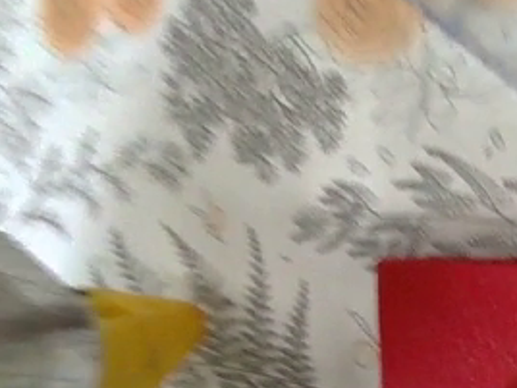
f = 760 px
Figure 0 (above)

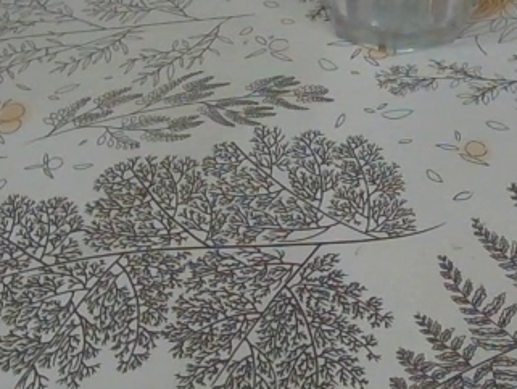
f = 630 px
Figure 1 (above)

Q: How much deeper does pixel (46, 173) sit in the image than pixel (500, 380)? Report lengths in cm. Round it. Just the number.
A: 7
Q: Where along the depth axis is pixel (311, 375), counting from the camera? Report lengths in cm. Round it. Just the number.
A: 17
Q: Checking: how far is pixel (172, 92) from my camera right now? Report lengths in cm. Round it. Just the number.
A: 25
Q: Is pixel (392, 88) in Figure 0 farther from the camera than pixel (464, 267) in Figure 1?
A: yes
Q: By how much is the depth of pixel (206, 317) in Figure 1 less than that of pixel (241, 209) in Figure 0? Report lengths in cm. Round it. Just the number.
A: 7
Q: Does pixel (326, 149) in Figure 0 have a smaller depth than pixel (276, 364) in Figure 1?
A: no
